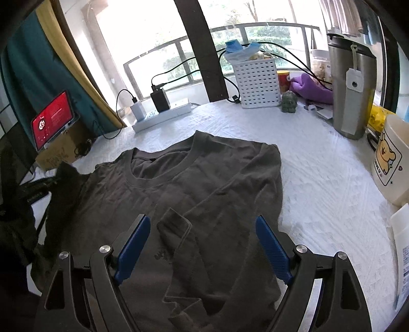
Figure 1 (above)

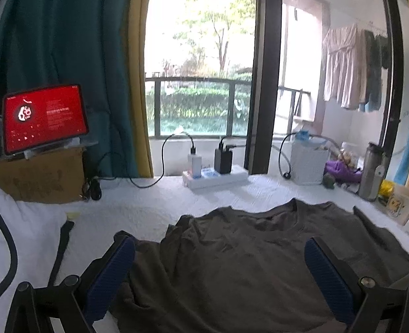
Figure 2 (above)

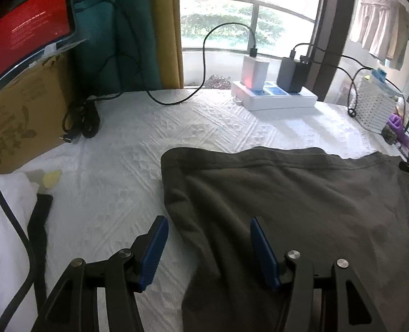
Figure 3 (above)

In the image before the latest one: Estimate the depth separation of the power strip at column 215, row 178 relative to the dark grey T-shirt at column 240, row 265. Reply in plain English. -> That's about 27.3 cm.
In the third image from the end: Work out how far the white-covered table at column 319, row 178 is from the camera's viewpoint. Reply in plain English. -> It's about 15.7 cm away.
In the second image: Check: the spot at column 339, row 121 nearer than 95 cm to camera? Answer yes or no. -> No.
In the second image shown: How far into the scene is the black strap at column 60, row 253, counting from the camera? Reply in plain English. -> About 26.3 cm from the camera.
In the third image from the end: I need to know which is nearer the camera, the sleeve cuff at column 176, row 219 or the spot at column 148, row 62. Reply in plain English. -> The sleeve cuff at column 176, row 219 is closer.
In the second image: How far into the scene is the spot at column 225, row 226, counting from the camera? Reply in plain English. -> 38.3 cm from the camera.
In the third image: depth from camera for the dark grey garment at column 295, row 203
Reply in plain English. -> Maybe 14.8 cm.
